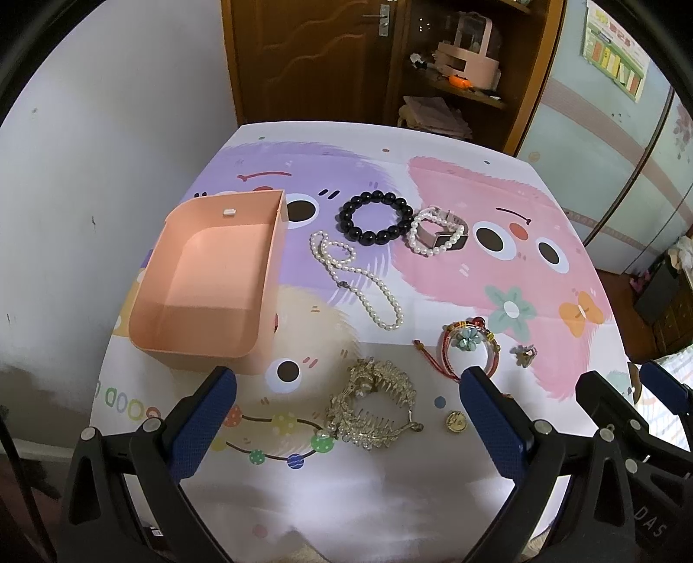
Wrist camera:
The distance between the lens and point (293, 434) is 17.8 centimetres.
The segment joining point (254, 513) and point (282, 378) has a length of 11.6 centimetres.
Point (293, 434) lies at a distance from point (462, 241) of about 25.4 centimetres.
